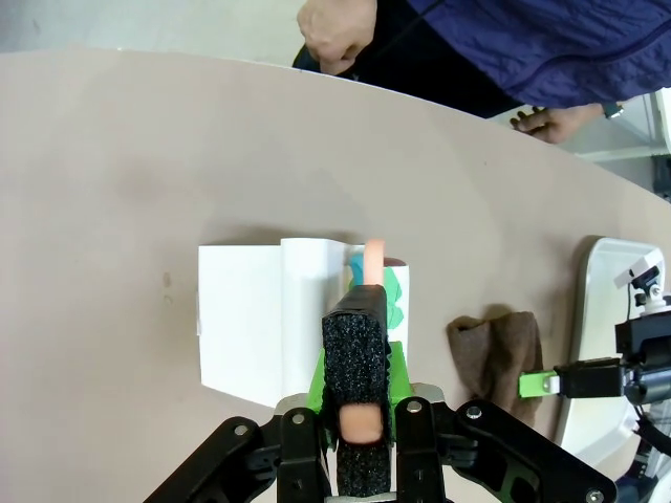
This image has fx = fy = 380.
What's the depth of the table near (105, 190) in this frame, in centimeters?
22.7

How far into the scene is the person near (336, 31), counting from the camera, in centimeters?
35.5

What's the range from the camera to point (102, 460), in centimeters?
23.4

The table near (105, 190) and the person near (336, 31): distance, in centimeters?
28.8

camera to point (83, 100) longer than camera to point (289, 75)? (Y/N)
N

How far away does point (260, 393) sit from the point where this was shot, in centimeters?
23.1

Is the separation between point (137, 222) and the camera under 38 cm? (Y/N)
Y

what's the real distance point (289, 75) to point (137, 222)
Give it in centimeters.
16.3

